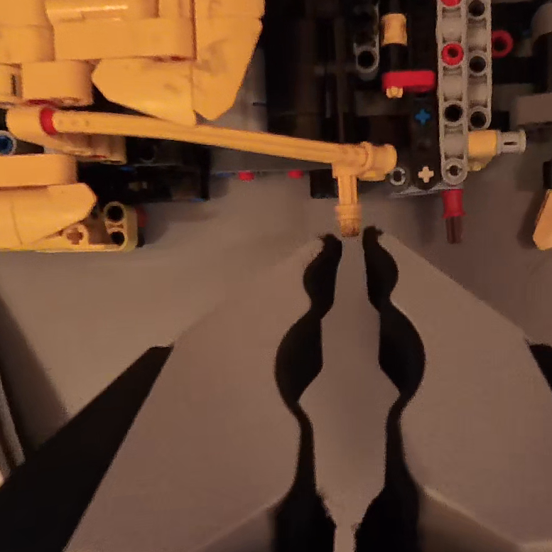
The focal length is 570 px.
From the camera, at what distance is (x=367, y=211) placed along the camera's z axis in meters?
0.187

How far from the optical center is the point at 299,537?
0.073 meters

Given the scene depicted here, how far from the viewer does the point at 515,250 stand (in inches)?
6.94

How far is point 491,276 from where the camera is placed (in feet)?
0.585

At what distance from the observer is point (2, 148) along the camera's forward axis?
0.541 feet

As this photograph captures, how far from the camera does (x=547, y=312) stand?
0.572 feet

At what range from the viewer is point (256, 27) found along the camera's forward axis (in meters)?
0.127
